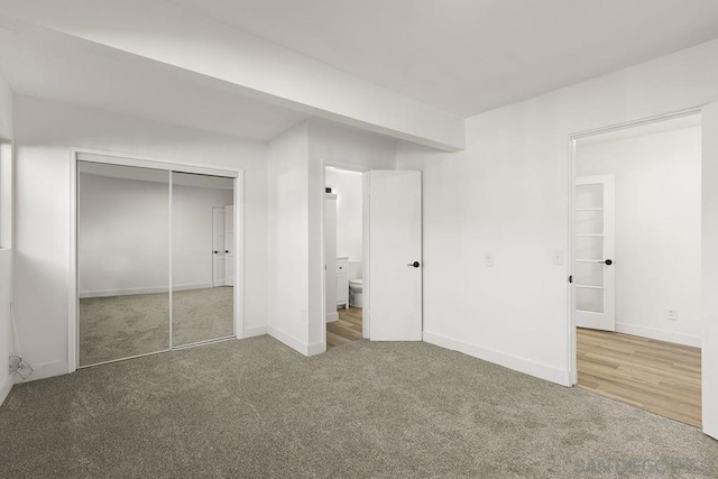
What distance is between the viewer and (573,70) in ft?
8.57

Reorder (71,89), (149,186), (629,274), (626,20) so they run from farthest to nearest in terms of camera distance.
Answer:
(629,274) > (149,186) > (71,89) > (626,20)

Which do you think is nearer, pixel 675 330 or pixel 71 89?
pixel 71 89

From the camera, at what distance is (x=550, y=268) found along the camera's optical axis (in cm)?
302

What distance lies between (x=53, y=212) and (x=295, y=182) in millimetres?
2223

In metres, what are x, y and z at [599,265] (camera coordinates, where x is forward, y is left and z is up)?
(4.59, -3.25, -0.35)

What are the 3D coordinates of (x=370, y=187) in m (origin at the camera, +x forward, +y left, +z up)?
(4.15, -0.14, 0.63)

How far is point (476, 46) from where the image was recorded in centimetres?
229

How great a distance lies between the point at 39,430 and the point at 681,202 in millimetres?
6370

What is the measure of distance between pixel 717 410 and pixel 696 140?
3288mm

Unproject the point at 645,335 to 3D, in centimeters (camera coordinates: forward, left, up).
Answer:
(421, -355, -120)

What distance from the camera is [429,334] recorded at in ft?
13.2

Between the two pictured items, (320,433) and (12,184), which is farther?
(12,184)

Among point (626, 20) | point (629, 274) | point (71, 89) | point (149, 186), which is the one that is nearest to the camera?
point (626, 20)

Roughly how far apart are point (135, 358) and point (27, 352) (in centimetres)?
84

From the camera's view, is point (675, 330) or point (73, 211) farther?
point (675, 330)

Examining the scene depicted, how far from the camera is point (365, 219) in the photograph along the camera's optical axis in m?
4.23

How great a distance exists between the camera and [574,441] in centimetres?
209

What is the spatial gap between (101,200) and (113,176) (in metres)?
0.27

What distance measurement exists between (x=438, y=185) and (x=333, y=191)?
2876 mm

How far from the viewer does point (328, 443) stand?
208cm

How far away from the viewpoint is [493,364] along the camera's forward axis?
3357 millimetres

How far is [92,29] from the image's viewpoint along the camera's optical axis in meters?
1.64
